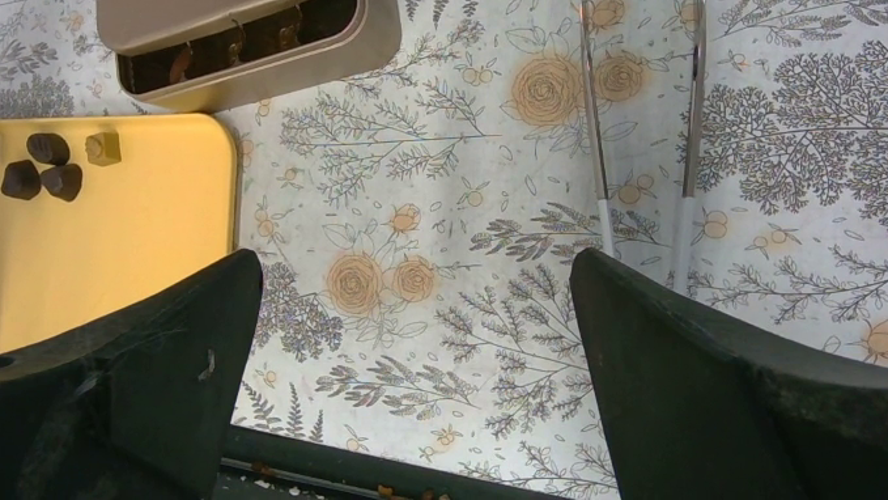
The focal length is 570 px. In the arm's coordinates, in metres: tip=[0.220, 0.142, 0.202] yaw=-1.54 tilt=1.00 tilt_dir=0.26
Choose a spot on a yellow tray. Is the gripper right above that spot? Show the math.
Yellow tray: at (49, 261)
Where the gripper would land: (535, 250)
Error right in the picture ≈ -0.395 m
Error up in the picture ≈ -0.009 m
Picture right, in the arm's axes = (cos(yaw), sin(yaw)) = (cos(-1.54), sin(-1.54)) = (0.031, -1.000)
Picture up, in the arm's axes = (-sin(yaw), cos(yaw)) = (1.000, 0.031)
Move = error right × picture right + error up × picture up = -0.395 × (0.031, -1.000) + (-0.009) × (1.000, 0.031) = (-0.021, 0.395) m
Goal = tip + move = (0.220, 0.142) + (-0.021, 0.395) = (0.199, 0.537) m
Length of the move = √((-0.021)² + 0.395²) = 0.396 m
Lined up (within 0.02 m)? 0.396 ≥ 0.02, so no
